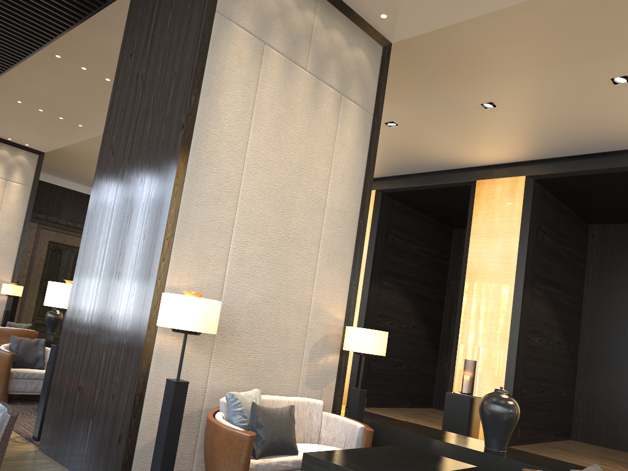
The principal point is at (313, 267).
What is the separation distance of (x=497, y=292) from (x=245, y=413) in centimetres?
596

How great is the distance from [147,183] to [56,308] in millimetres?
1534

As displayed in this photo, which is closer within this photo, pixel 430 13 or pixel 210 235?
pixel 210 235

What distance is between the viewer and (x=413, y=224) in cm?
1141

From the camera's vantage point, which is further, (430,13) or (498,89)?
(498,89)

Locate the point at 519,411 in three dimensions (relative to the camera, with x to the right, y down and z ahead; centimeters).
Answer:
(160, 112, 422)

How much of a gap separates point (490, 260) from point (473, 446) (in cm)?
494

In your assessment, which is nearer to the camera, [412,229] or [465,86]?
[465,86]

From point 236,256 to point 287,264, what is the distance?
1.76 feet

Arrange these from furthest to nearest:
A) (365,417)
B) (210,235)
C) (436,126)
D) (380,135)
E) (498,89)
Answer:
(365,417), (380,135), (436,126), (498,89), (210,235)

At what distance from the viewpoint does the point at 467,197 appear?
10.1m

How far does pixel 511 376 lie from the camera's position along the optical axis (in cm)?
818

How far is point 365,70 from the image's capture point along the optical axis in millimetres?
5175

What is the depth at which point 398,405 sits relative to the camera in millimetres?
11149

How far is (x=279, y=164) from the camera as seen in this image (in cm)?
439

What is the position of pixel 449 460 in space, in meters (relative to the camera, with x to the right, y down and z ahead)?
(0.89, 1.27, 3.57)

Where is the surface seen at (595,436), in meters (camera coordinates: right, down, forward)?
(5.10, 3.06, 9.85)

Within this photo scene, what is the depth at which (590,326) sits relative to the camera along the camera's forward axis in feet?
33.7

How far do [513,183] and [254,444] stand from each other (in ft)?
22.2

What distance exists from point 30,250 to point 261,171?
478 inches

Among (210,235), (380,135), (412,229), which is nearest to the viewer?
(210,235)

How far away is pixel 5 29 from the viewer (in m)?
5.84

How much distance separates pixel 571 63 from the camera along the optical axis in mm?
5691
